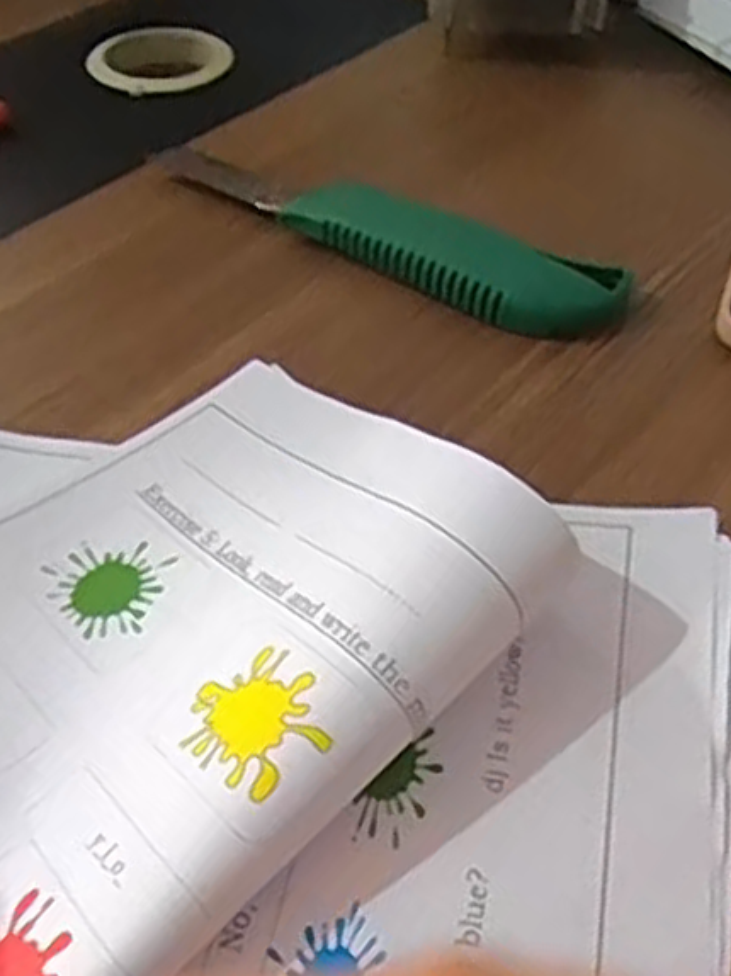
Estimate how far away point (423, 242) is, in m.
0.409
